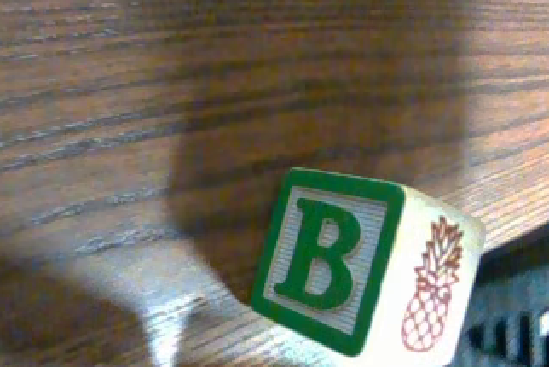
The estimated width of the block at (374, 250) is 0.041 m.
